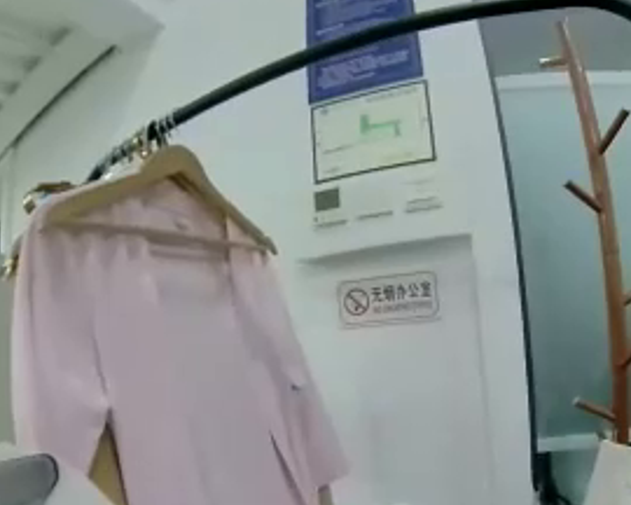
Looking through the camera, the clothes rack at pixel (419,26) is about 43.5 cm away.
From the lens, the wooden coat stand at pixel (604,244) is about 50.8 cm away.
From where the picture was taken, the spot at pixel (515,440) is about 63.1 cm away.
